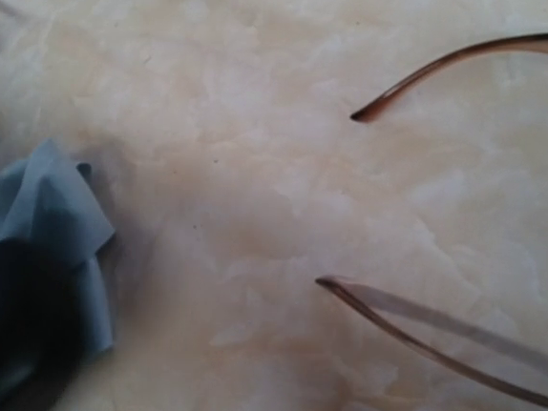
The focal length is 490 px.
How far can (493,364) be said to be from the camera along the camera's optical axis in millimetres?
158

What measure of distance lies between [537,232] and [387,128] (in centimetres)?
7.2

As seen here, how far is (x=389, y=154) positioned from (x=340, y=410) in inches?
3.92

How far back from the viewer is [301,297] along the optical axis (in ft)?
0.593

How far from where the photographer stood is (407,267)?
0.576 feet

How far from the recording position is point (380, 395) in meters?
0.163

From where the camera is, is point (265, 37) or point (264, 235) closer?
point (264, 235)

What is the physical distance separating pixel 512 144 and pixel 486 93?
0.025m

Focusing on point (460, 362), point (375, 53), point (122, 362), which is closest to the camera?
point (460, 362)

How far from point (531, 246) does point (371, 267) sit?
6.0 cm

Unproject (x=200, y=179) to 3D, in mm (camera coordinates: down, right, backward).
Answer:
(-11, -31, -206)

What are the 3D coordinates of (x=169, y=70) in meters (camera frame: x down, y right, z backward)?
(-0.066, -0.051, -0.230)

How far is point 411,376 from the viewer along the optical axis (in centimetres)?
16.3

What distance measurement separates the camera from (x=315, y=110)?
205mm

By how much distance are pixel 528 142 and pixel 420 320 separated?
3.29 inches

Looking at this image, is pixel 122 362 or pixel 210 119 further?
pixel 210 119

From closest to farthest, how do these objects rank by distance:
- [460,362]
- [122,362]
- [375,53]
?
[460,362]
[122,362]
[375,53]

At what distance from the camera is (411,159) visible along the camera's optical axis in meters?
0.189

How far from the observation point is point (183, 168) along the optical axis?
21.0 centimetres

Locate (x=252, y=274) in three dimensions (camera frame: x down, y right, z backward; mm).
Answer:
(27, -8, -187)

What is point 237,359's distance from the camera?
178 millimetres

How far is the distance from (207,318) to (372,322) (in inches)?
2.49
